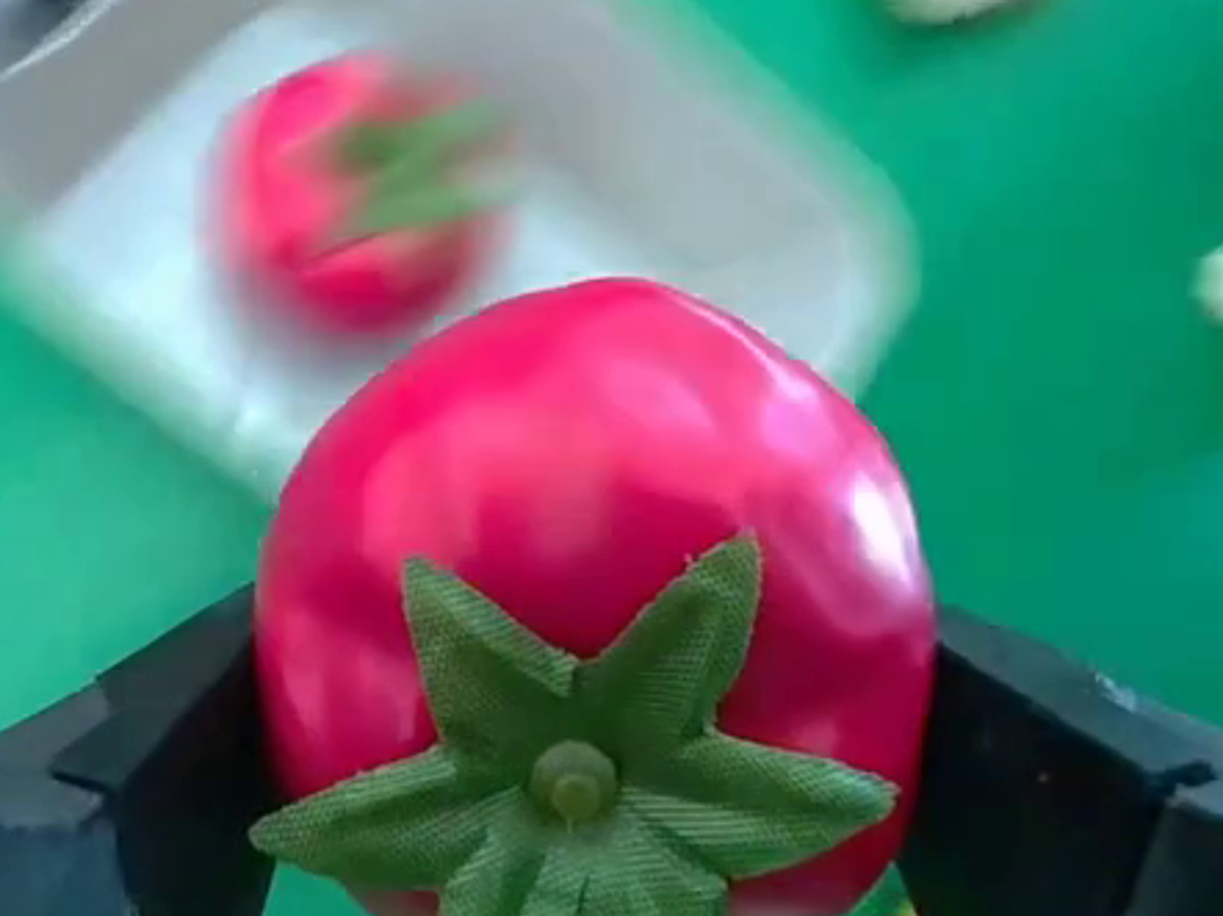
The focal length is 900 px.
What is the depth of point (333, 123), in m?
0.202
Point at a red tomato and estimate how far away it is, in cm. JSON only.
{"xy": [599, 433], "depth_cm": 6.7}
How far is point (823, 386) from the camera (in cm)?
7.7
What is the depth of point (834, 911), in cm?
7.4
